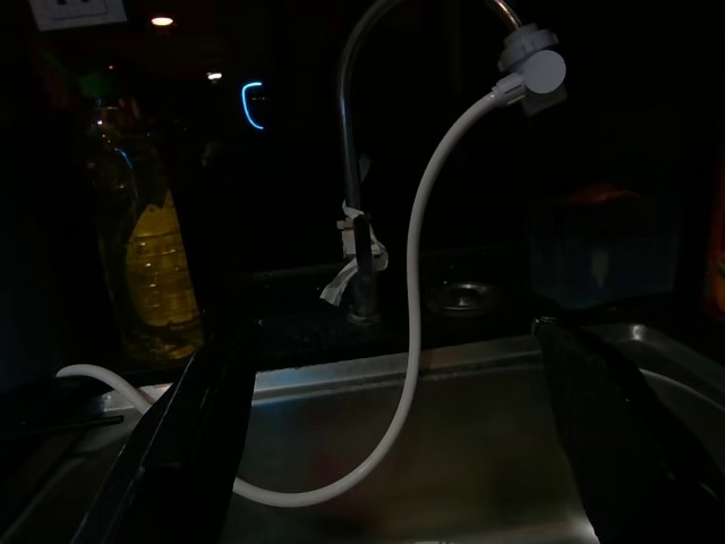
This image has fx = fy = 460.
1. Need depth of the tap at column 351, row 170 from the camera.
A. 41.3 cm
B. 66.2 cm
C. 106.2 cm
A
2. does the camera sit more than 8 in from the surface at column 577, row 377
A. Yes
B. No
B
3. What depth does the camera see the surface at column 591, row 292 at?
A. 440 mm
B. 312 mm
A
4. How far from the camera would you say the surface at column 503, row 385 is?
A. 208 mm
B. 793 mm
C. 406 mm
C
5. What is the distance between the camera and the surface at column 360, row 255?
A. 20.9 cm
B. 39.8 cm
B
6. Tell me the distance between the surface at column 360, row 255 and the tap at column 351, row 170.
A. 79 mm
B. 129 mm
A
